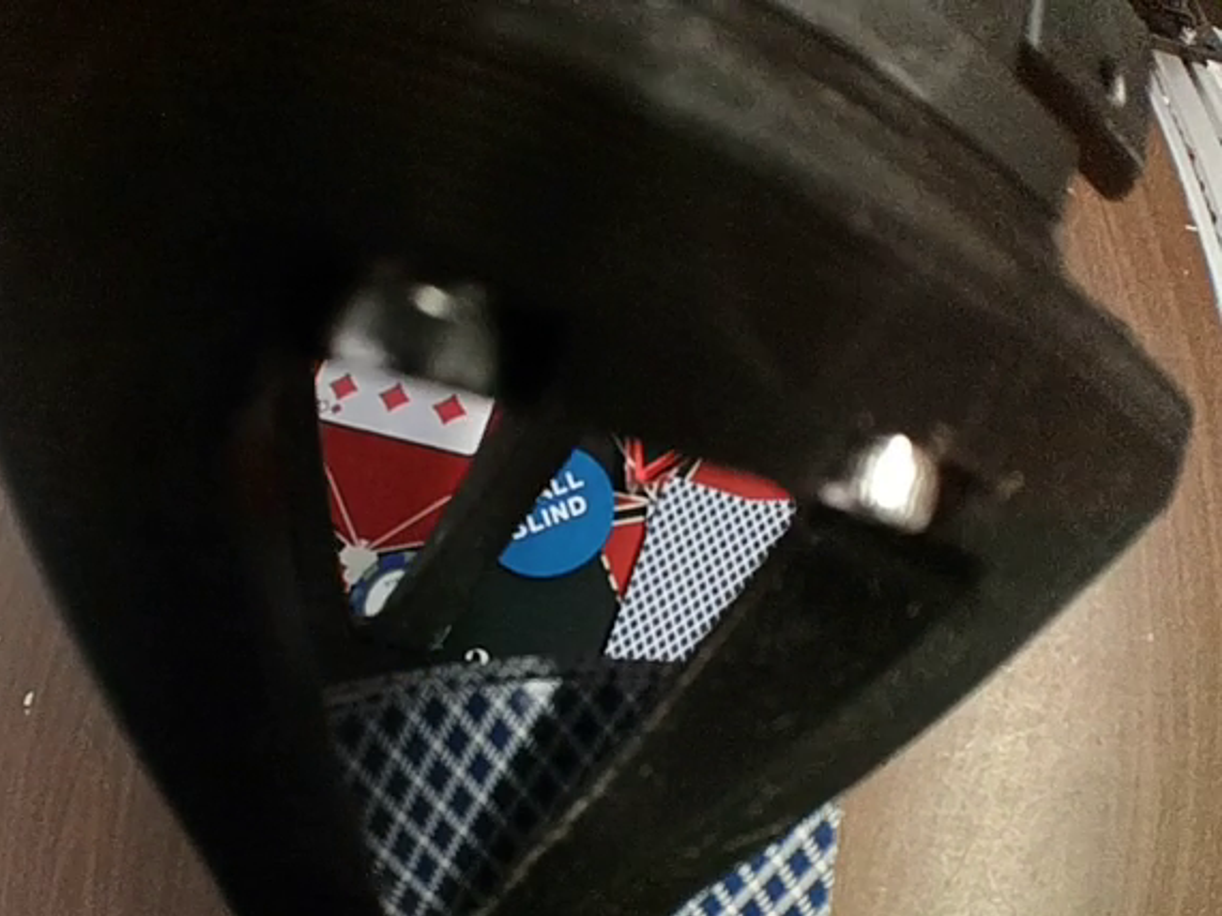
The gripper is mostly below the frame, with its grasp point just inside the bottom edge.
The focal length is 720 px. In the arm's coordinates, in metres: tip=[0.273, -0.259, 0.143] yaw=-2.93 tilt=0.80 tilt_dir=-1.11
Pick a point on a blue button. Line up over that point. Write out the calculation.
Blue button: at (568, 525)
Spot straight below the gripper: (564, 909)
Error right in the image ≈ -0.029 m
Error up in the image ≈ 0.104 m
Image right, in the arm's axes = (cos(yaw), sin(yaw)) = (cos(-2.93), sin(-2.93)) = (-0.978, -0.210)
Image up, in the arm's axes = (-sin(yaw), cos(yaw)) = (0.210, -0.978)
Move = error right × image right + error up × image up = -0.029 × (-0.978, -0.210) + 0.104 × (0.210, -0.978) = (0.050, -0.096) m
New position = tip + move = (0.273, -0.259) + (0.050, -0.096) = (0.323, -0.355) m
Length of the move = √(0.050² + (-0.096)²) = 0.108 m
Lined up already (within 0.02 m)? 0.108 ≥ 0.02, so no
